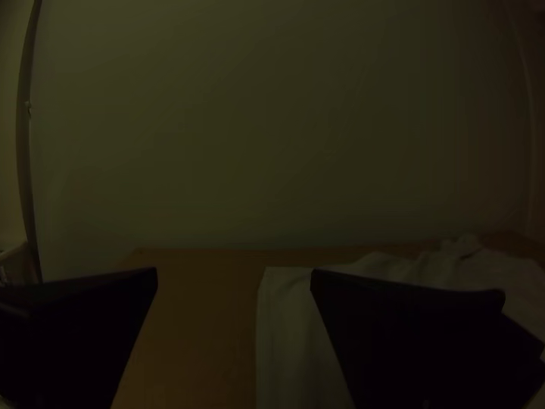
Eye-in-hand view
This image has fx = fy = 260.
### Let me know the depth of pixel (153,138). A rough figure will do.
About 50 cm

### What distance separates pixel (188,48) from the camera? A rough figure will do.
About 47 cm

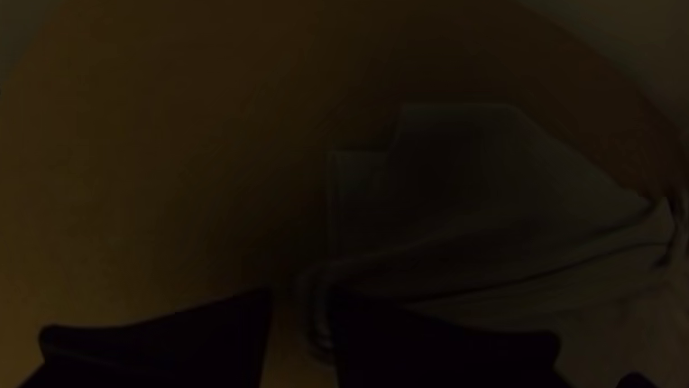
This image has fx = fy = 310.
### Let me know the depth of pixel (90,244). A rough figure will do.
About 11 cm

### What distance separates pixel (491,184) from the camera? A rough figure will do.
About 14 cm

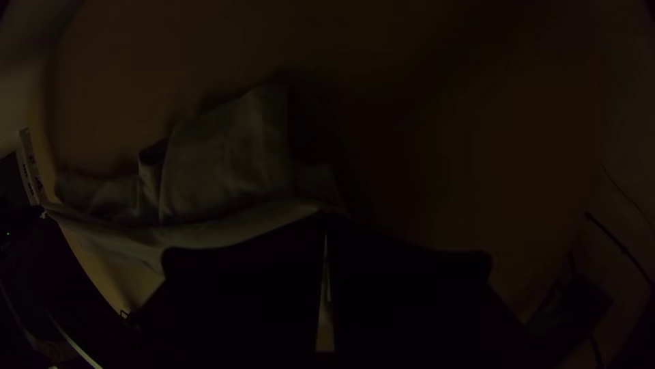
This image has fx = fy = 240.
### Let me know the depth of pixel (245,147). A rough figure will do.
About 13 cm

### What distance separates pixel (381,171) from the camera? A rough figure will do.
About 17 cm

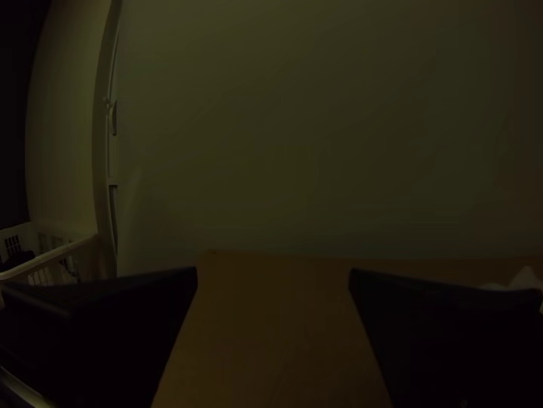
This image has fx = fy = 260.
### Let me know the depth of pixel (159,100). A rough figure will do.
About 56 cm

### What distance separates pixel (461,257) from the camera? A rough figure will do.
About 53 cm

